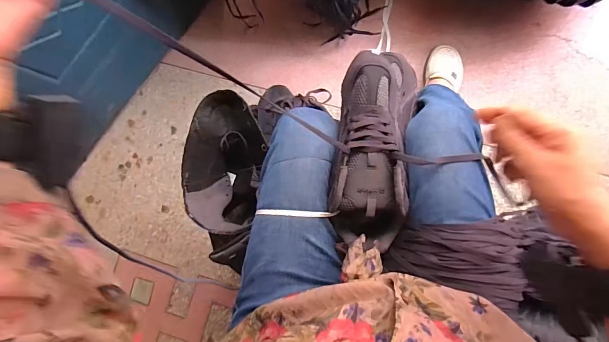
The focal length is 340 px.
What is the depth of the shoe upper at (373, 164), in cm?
46.3
